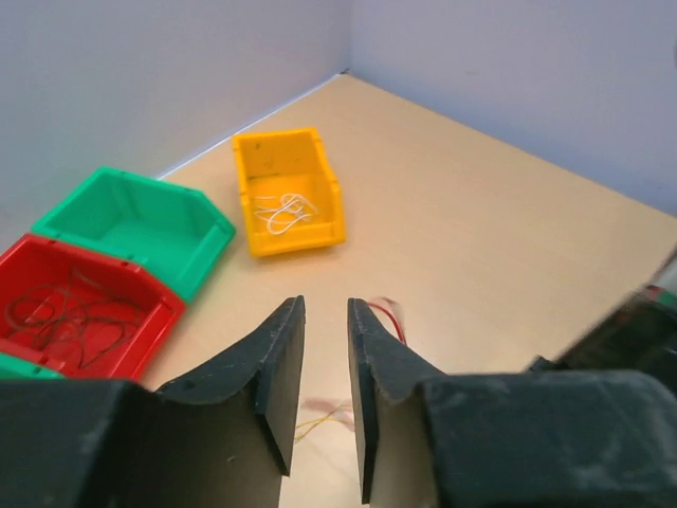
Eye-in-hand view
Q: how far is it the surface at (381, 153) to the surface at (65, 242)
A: Looks like 47 centimetres.
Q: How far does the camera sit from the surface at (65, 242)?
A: I'd estimate 43 centimetres.
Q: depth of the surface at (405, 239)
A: Roughly 57 centimetres from the viewpoint.
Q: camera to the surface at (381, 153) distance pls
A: Around 69 centimetres.
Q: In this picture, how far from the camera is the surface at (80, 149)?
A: Approximately 51 centimetres.
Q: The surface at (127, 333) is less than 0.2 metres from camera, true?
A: No.
